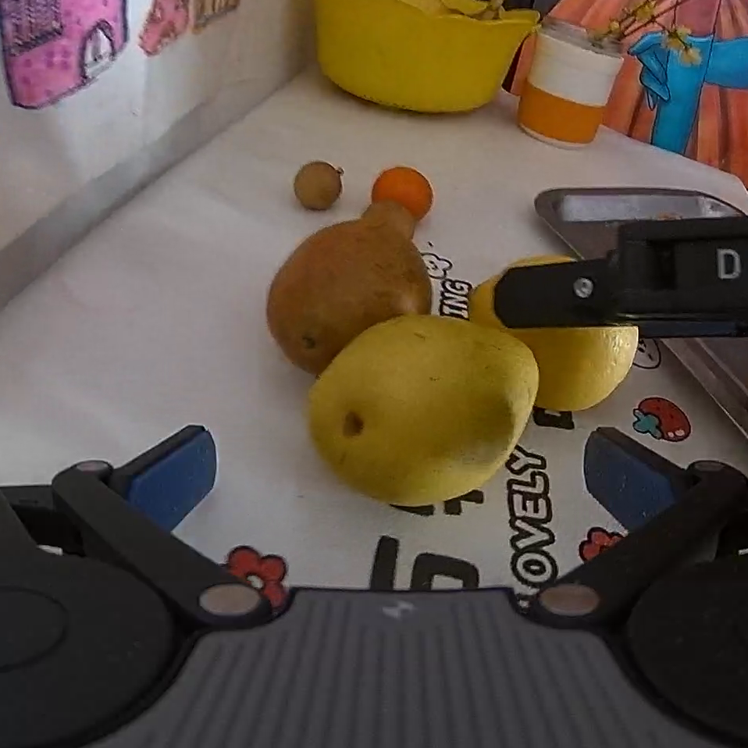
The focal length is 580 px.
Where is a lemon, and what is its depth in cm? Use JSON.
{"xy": [583, 368], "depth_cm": 18.7}
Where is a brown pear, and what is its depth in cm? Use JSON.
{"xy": [345, 290], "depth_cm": 17.7}
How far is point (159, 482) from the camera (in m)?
0.11
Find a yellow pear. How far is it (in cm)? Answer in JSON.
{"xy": [423, 411], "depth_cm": 13.7}
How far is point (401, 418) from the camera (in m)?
0.14
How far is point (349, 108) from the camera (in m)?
0.46
